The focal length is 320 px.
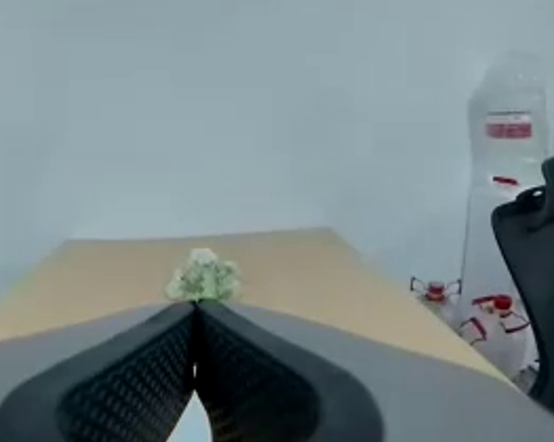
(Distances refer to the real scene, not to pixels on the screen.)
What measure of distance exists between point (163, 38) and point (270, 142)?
532mm

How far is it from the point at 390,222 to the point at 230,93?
0.784 metres

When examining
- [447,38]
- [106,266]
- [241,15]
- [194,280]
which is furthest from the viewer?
[447,38]

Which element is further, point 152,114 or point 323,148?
point 323,148

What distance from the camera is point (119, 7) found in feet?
2.819

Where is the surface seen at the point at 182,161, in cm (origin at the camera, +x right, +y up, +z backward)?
(-32.5, 20.4, -105.6)

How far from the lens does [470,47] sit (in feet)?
3.862

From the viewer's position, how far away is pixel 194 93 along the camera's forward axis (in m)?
1.003

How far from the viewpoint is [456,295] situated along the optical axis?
1.263 m

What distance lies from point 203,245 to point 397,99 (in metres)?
0.890

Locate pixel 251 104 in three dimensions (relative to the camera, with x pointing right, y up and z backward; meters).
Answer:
(-0.078, 0.402, -1.054)

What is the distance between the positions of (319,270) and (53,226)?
3.120 ft

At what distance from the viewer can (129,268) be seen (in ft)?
2.804

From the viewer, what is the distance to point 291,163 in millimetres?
1138

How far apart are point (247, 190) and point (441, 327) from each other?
0.733 m

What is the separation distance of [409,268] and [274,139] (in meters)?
0.772

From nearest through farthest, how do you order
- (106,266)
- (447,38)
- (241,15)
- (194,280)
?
(194,280) < (106,266) < (241,15) < (447,38)

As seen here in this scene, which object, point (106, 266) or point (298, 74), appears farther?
point (298, 74)

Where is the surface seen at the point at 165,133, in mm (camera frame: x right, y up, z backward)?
(-380, 296, -1018)

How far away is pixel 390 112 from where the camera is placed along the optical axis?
3.829 ft

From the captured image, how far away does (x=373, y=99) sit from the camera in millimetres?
1141

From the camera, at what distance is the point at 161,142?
3.356 feet

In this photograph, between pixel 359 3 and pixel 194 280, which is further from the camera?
pixel 359 3
